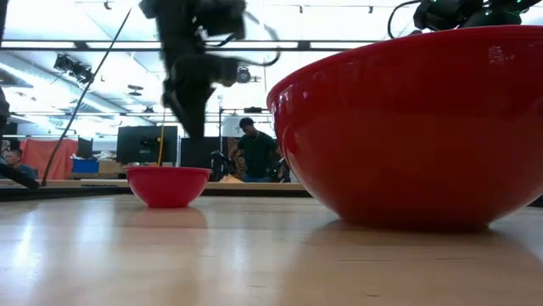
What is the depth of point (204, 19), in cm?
40.0
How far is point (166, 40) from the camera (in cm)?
38.8
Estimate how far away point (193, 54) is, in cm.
33.7
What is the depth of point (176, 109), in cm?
43.3
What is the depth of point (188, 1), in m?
0.406
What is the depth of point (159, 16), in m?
0.395
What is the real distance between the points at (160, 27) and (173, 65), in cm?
10.7
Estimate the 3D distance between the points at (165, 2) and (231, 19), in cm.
9.3
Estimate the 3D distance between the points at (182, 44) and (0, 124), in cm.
29.5
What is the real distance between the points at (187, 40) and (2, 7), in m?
0.281
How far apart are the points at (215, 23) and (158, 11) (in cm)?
8.2
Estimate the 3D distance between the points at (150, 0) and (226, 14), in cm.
10.9
